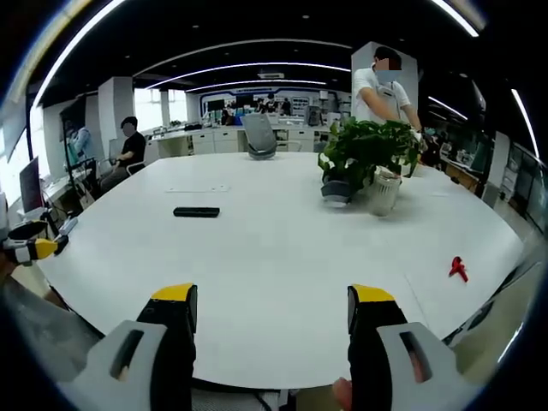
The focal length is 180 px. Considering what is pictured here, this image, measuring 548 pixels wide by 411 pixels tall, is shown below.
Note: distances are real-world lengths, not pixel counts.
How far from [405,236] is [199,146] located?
288.3 centimetres

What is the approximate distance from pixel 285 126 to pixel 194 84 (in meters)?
4.520

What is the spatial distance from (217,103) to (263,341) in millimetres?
5600

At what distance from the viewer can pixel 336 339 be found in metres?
0.202

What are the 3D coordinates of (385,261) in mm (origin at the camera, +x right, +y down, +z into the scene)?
(250, 125, 330)

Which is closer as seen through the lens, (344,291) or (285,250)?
(344,291)

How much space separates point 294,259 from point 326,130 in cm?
261.1

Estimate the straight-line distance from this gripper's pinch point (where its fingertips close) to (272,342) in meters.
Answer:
0.163

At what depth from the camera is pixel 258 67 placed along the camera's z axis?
4.225 meters

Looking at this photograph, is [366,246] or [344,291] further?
[366,246]

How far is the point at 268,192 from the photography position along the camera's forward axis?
63.0 cm

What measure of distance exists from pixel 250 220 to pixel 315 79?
231.59 inches

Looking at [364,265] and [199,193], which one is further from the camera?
[199,193]

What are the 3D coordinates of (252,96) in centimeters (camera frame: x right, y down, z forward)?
(-63.8, -335.0, 480.6)

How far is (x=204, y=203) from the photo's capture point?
56.1 centimetres

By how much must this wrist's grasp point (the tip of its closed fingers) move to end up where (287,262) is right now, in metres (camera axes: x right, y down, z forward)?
(0.017, 0.060, 0.223)

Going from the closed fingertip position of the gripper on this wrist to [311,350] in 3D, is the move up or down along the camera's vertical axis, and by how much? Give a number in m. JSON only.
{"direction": "down", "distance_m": 0.151}

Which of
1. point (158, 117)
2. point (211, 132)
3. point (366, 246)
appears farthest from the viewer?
point (158, 117)

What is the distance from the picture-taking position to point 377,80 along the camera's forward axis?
0.874m

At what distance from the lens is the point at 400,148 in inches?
18.50

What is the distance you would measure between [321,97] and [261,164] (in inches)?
195.61

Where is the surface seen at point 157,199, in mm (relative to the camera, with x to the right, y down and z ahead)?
(-447, -24, 596)

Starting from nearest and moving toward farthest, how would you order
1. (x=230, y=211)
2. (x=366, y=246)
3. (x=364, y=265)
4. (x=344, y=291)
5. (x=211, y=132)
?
1. (x=344, y=291)
2. (x=364, y=265)
3. (x=366, y=246)
4. (x=230, y=211)
5. (x=211, y=132)

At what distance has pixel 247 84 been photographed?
494.0 cm

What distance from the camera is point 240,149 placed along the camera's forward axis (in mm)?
2630

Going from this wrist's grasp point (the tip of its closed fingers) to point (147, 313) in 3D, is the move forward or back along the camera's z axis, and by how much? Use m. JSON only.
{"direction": "back", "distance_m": 0.062}

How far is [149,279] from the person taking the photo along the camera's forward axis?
0.940ft
